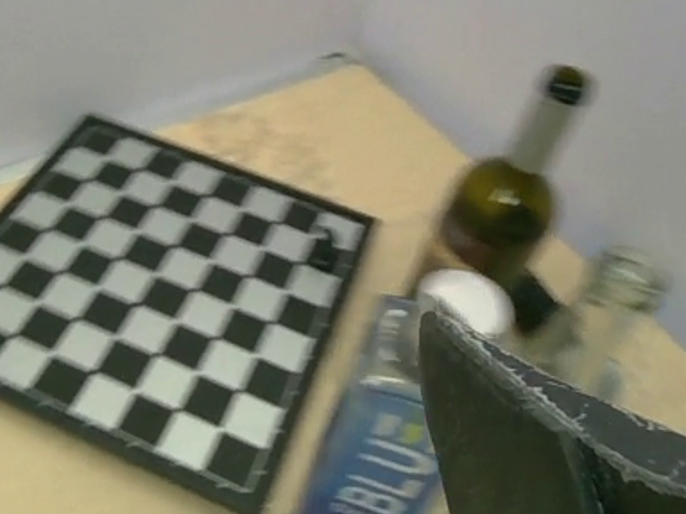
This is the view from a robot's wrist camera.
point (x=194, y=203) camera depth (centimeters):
71.4
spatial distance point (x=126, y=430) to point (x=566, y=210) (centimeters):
50.7
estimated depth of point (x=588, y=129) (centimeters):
77.5
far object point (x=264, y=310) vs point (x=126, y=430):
point (x=264, y=310)
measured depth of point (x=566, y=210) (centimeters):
83.2
